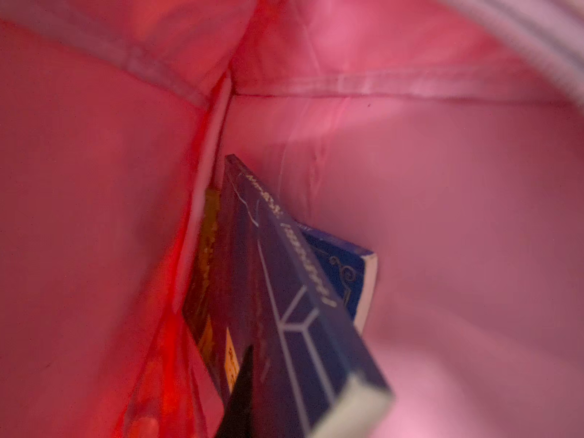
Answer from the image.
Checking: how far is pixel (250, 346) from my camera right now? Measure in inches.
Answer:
It's about 3.3 in away.
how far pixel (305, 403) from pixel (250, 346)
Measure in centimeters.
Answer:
It comes to 3.7 cm.
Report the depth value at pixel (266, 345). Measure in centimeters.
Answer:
Estimated at 7.3 cm.
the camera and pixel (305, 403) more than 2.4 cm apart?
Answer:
yep
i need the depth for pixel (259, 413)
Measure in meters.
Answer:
About 0.062 m from the camera.
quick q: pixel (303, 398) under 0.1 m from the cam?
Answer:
yep
